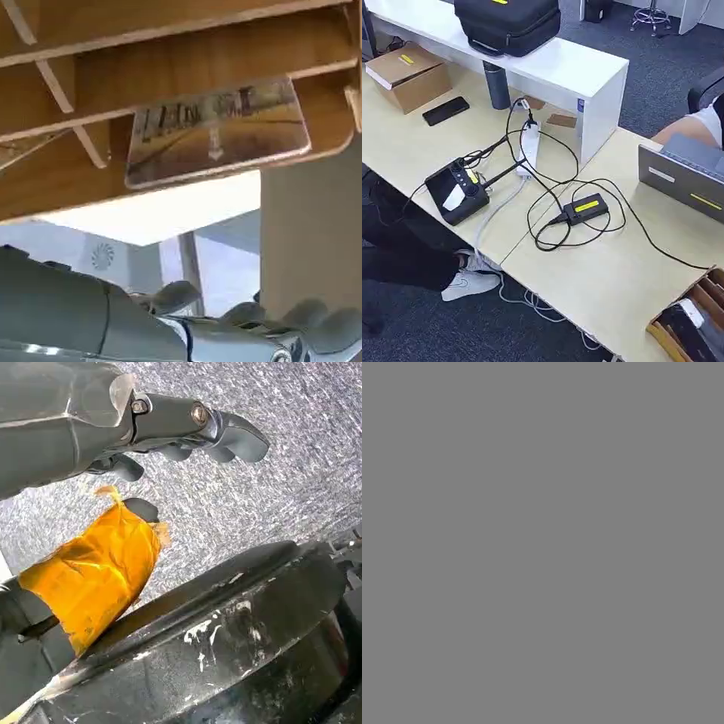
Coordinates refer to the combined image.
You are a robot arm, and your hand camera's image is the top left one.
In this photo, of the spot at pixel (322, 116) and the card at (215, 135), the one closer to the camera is the card at (215, 135).
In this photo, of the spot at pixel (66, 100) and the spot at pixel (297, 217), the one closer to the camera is the spot at pixel (66, 100).
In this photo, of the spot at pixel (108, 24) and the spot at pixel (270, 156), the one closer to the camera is the spot at pixel (270, 156).
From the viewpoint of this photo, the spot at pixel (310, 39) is 6.4 inches away.
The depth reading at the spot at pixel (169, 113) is 6.3 inches.
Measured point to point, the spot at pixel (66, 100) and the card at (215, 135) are 2.2 inches apart.
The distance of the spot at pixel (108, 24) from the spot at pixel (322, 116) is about 3.6 inches.
